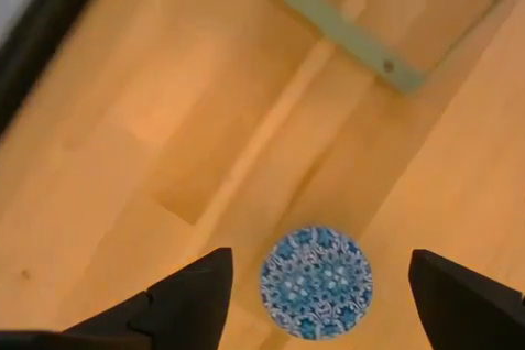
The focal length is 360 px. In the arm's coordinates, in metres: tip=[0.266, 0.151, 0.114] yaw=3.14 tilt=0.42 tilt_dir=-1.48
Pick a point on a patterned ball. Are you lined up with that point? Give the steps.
Patterned ball: pixel (317, 273)
Spot straight below the gripper: (313, 246)
Offset right in the image ≈ 0.002 m
Offset up in the image ≈ -0.015 m
Image right, in the arm's axes = (cos(yaw), sin(yaw)) = (cos(3.14), sin(3.14)) = (-1.000, 0.002)
Image up, in the arm's axes = (-sin(yaw), cos(yaw)) = (-0.002, -1.000)
Move = offset right * image right + offset up * image up = 0.002 * (-1.000, 0.002) + (-0.015) * (-0.002, -1.000) = (-0.002, 0.015) m
New position = tip + move = (0.266, 0.151) + (-0.002, 0.015) = (0.264, 0.166) m
Distance to move = sqrt((-0.002)^2 + 0.015^2) = 0.015 m
Lined up (within 0.02 m)? 0.015 < 0.02, so yes
